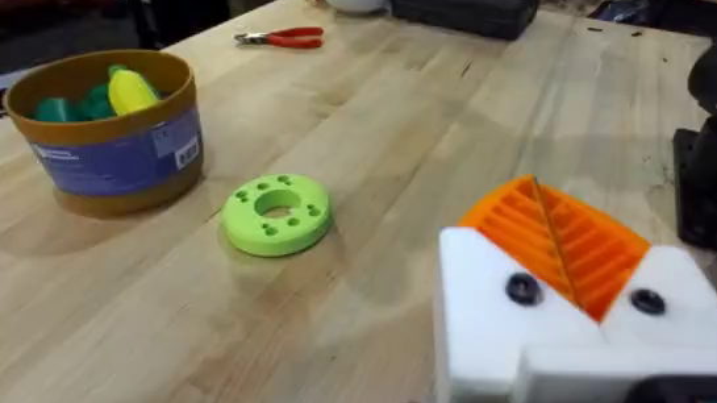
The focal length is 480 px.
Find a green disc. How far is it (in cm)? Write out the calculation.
Location: (265, 235)
Endpoints: (222, 215), (329, 215)
Span in the image = 329 - 222 = 107 px
Physical span ≈ 8.6 cm
Distance = focal length · physical span / span in the image = 480 · 8.6 / 107 = 38.6 cm
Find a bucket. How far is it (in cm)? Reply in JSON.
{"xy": [121, 161], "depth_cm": 37.4}
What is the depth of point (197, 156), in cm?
43.7
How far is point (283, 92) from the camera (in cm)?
60.8
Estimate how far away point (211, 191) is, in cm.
44.2
